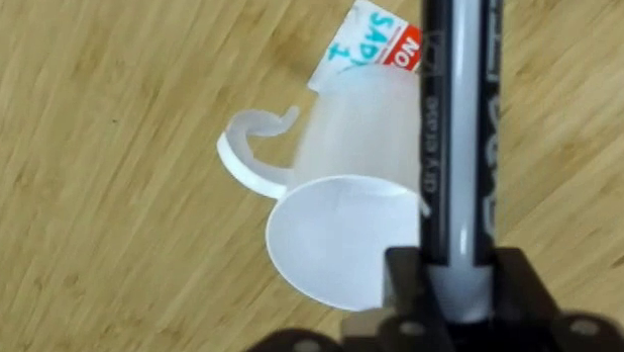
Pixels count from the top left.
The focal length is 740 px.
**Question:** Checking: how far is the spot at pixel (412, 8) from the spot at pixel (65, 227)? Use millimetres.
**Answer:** roughly 239mm

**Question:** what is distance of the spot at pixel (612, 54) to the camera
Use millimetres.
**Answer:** roughly 301mm

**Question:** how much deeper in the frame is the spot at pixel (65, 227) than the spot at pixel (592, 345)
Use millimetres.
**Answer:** roughly 304mm

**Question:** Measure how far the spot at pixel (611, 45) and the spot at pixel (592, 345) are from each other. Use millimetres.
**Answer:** roughly 207mm

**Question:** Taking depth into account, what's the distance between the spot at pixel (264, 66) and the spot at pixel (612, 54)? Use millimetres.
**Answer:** roughly 146mm

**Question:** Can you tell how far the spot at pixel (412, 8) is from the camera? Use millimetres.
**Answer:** roughly 303mm

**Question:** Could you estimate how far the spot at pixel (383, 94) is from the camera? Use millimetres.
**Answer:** roughly 306mm

